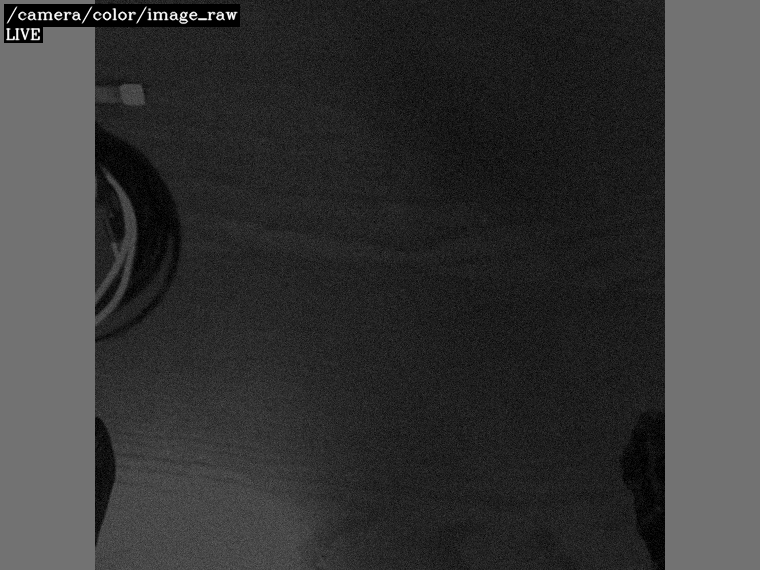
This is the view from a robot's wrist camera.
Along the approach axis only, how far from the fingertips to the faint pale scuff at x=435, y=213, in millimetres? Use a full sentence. The faint pale scuff at x=435, y=213 lies ahead of the gripper tips, along the gripper axis, by 305 mm.
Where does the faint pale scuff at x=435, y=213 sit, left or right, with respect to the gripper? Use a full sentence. To reach the faint pale scuff at x=435, y=213, the hand has to go right.
